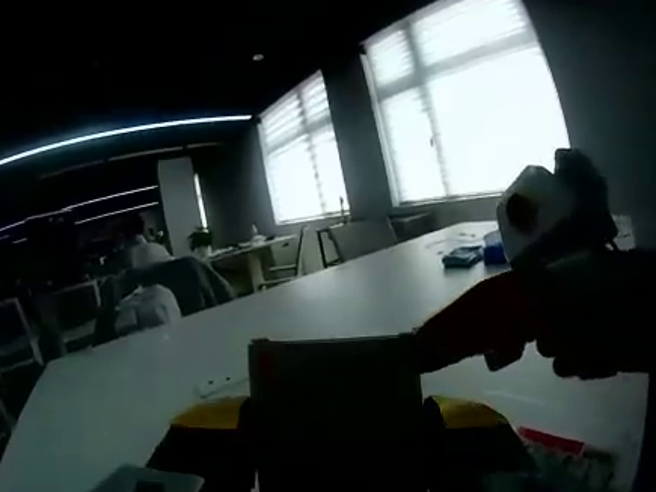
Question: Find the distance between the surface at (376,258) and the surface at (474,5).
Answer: 2.27 m

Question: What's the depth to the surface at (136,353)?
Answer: 0.72 m

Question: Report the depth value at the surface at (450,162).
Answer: 2.43 m

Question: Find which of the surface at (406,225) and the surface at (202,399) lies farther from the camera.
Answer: the surface at (406,225)

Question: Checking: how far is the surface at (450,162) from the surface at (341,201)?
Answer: 1.40 m

